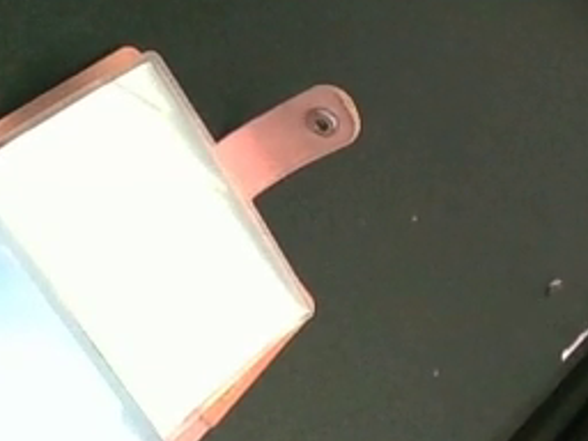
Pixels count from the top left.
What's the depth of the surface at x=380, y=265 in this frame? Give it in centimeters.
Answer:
33.5
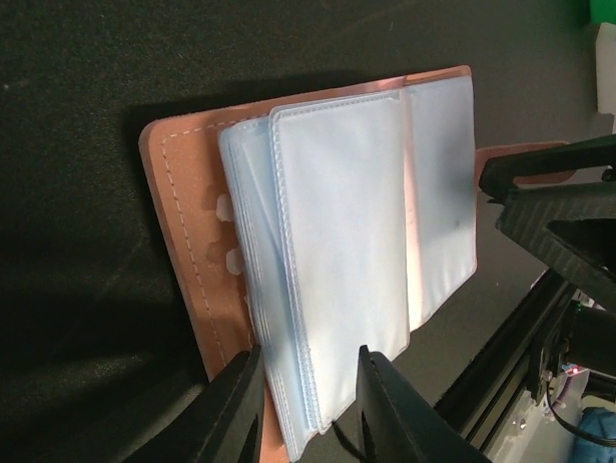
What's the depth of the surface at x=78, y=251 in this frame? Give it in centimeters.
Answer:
7.4
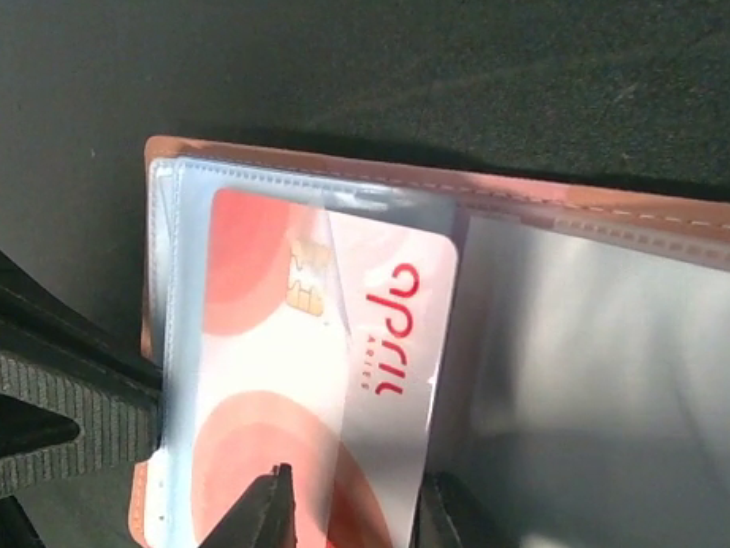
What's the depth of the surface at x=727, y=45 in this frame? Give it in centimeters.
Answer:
7.4
